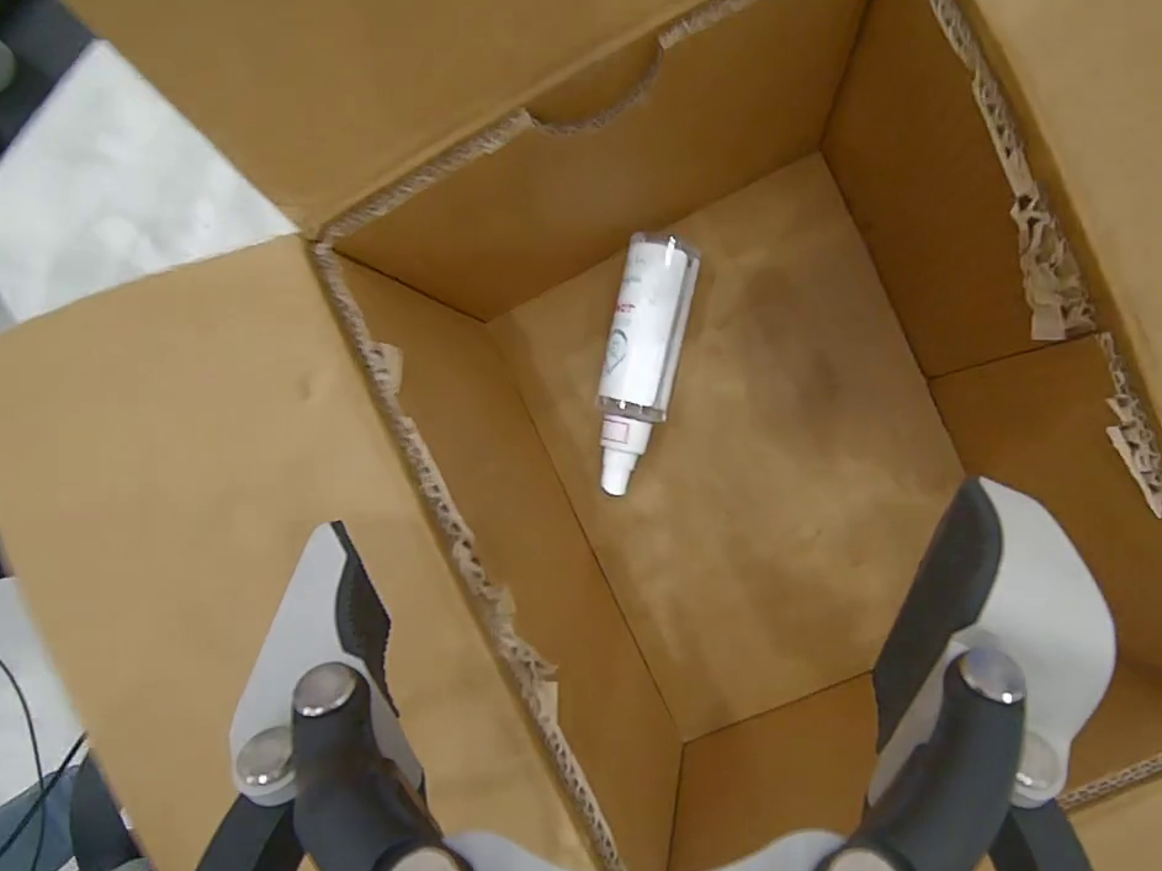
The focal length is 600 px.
> What distance is there between the box at 1134,179 and the bottle at 645,352? Reply in plain English.
Roughly 219 mm.
> Before I pick it up, is the bottle at 645,352 wider than 78 mm?
no
> I'd like the real length of the bottle at 645,352, please. Reply in plain English.
Around 148 mm, longest side.
